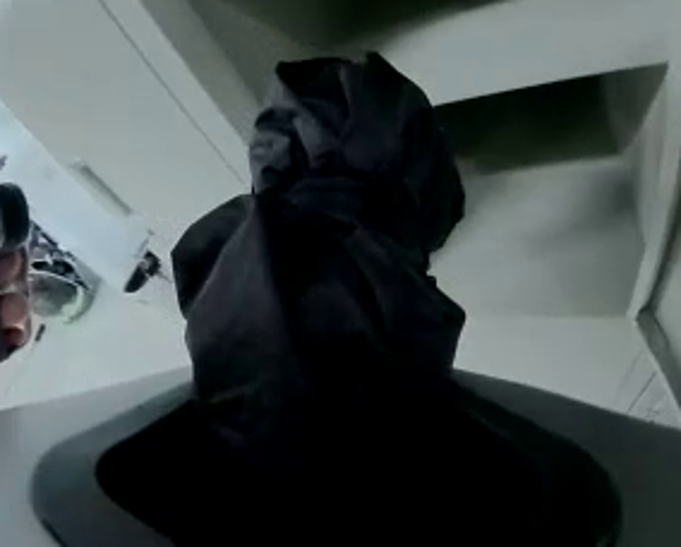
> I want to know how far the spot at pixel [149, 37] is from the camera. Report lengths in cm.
Somewhere near 15.8 cm.
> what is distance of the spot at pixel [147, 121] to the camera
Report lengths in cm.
That's 22.3 cm.
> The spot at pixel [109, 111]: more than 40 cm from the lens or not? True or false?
False.
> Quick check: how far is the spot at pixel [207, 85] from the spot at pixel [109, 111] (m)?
Roughly 0.109 m in a straight line.
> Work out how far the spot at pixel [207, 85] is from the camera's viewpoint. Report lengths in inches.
I'd say 7.2 in.
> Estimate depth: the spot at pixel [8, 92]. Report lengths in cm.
I'd estimate 25.1 cm.
